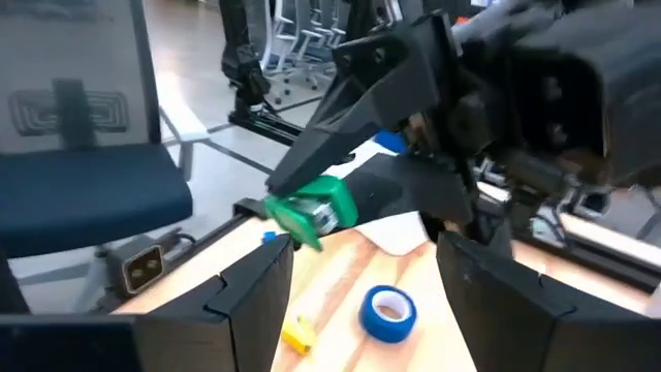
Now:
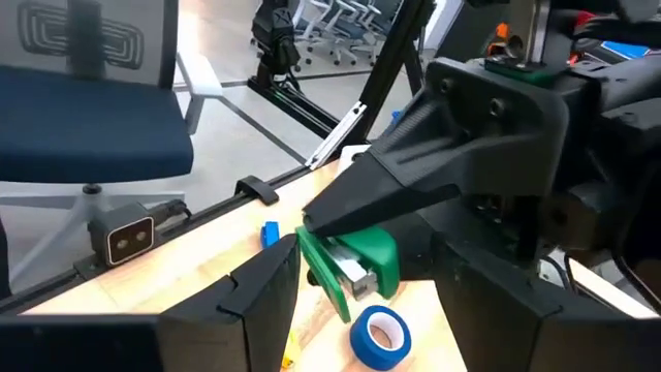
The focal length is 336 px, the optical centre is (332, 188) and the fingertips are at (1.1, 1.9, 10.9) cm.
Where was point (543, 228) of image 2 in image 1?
[461, 144]
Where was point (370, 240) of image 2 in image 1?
[321, 184]
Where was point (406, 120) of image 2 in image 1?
[329, 97]
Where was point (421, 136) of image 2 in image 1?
[344, 104]
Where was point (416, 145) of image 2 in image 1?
[341, 110]
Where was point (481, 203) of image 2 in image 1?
[416, 148]
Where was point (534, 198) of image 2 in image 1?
[442, 118]
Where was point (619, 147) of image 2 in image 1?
[479, 59]
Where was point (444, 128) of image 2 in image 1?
[358, 93]
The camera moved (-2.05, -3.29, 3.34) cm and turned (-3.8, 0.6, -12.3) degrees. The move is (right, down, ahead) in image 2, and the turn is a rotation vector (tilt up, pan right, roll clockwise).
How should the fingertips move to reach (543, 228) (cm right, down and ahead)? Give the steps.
Same point in image 1: (461, 144)
Lens distortion: small
Without the rotation = (461, 144) rotated by (3.8, -0.6, 12.3) degrees = (467, 150)
Shift in y = 150 − 228 = -78 px
Pixels from centre = 150 − 188 = -38 px
Depth = (focal length × move down − pixels from centre × move ahead) / shift = (336 × (-3.29) − (-38) × 3.34) / (-78) = (-1105.44 − (-126.92)) / (-78) = -978.52 / (-78) = 12.5 cm
Right of the camera = (x − centre x) × depth / focal length = (543 − 332) × 12.5 / 336 = 7.8 cm
Down from the camera = (y − centre y) × depth / focal length = (228 − 188) × 12.5 / 336 = 1.5 cm
Offset = (right, down, depth) − fingertips = (7.8, 1.5, 12.5) − (1.1, 1.9, 10.9) = (6.7, -0.4, 1.6) cm
If I closed now, would that point be between the fingertips? no
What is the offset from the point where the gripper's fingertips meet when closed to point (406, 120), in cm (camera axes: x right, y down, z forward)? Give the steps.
Same point in image 1: (329, 97)
Lens distortion: small
Without the rotation = (329, 97) rotated by (3.8, -0.6, 12.3) degrees = (348, 74)
Shift in x = 348 − 406 = -58 px
Pixels from centre = 348 − 332 = 16 px
Depth = (focal length × move right − pixels from centre × move ahead) / shift = (336 × (-2.05) − 16 × 3.34) / (-58) = (-688.8 − 53.44) / (-58) = -742.24 / (-58) = 12.8 cm
Right of the camera = (x − centre x) × depth / focal length = (406 − 332) × 12.8 / 336 = 2.8 cm
Down from the camera = (y − centre y) × depth / focal length = (120 − 188) × 12.8 / 336 = -2.6 cm
Offset = (right, down, depth) − fingertips = (2.8, -2.6, 12.8) − (1.1, 1.9, 10.9) = (1.7, -4.5, 1.9) cm
If I closed now, would that point be between the fingertips? no
